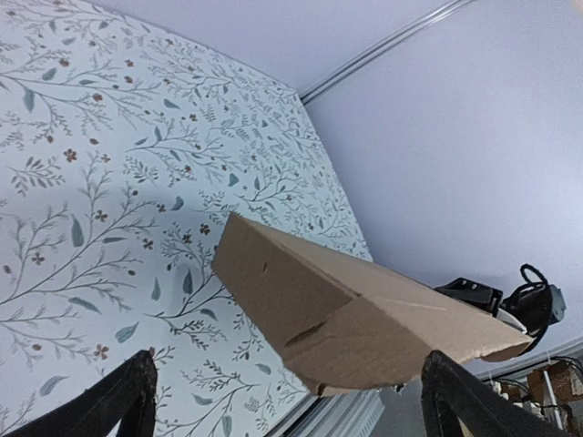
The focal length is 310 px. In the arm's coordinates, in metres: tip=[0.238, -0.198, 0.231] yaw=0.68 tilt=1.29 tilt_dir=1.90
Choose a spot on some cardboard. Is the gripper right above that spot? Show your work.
Cardboard: at (349, 323)
Where the gripper would land: (88, 381)
Offset right in the image ≈ 0.055 m
Offset up in the image ≈ 0.034 m
Image right, in the arm's axes = (cos(yaw), sin(yaw)) = (cos(0.68), sin(0.68)) = (0.778, 0.629)
Image up, in the arm's axes = (-sin(yaw), cos(yaw)) = (-0.629, 0.778)
Move = offset right × image right + offset up × image up = 0.055 × (0.778, 0.629) + 0.034 × (-0.629, 0.778) = (0.021, 0.061) m
Goal = tip + move = (0.238, -0.198) + (0.021, 0.061) = (0.259, -0.137) m
Length of the move = √(0.021² + 0.061²) = 0.065 m
Lined up (within 0.02 m)? 0.065 ≥ 0.02, so no
